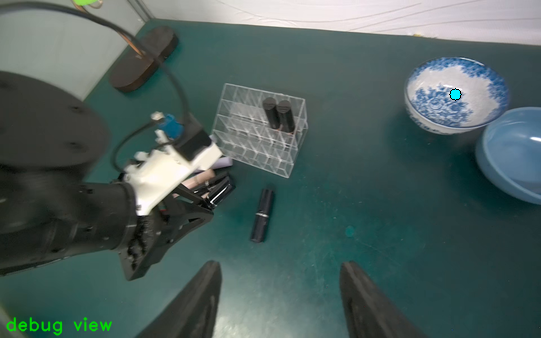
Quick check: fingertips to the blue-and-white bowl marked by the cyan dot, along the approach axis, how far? The blue-and-white bowl marked by the cyan dot: 25.0 centimetres.
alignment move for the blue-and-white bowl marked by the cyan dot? Move 27.6 centimetres to the right and 4.8 centimetres up to align with the blue-and-white bowl marked by the cyan dot.
